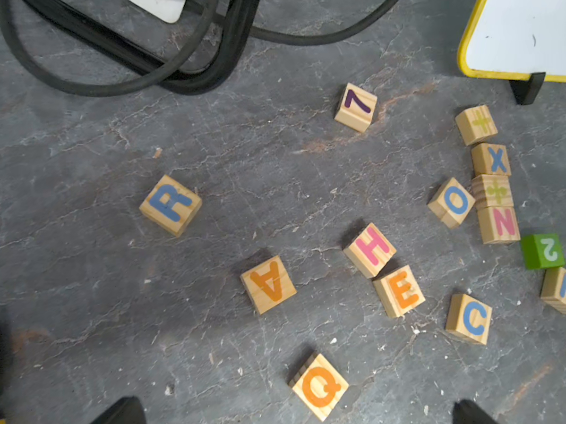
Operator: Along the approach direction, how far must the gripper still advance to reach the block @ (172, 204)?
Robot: 5.6in forward.
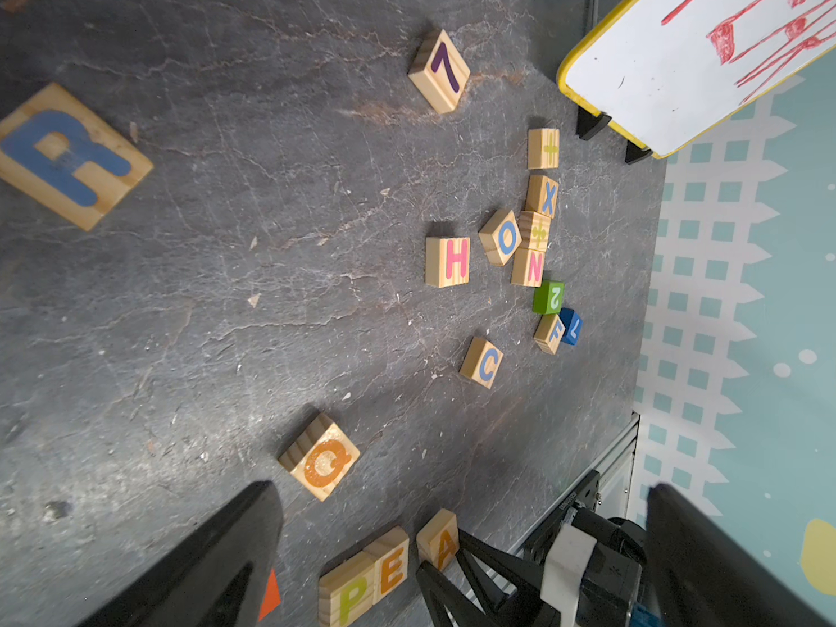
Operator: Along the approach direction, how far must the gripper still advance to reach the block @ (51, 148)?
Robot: 2.2in forward.
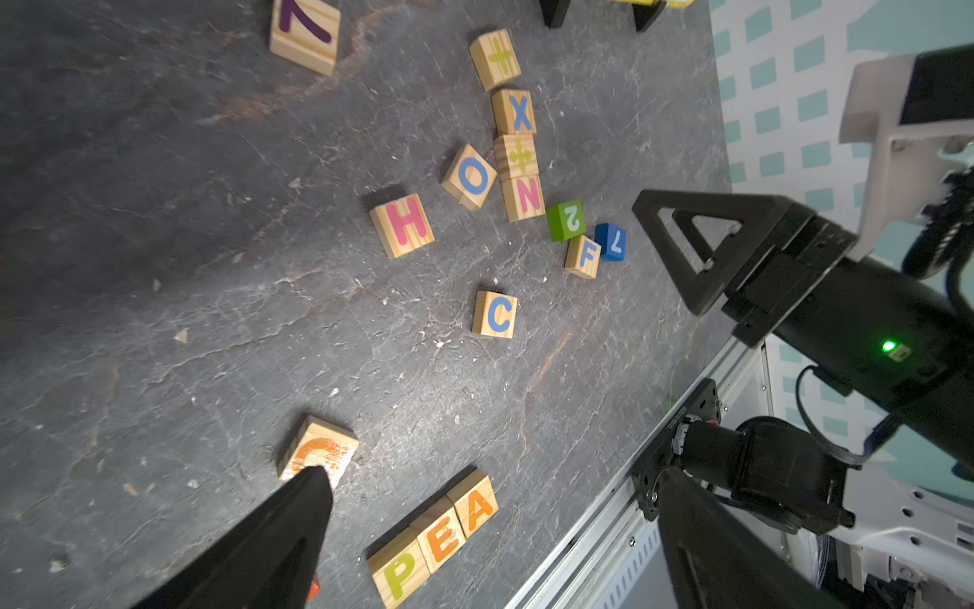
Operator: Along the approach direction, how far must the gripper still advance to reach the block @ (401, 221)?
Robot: 5.6in forward.
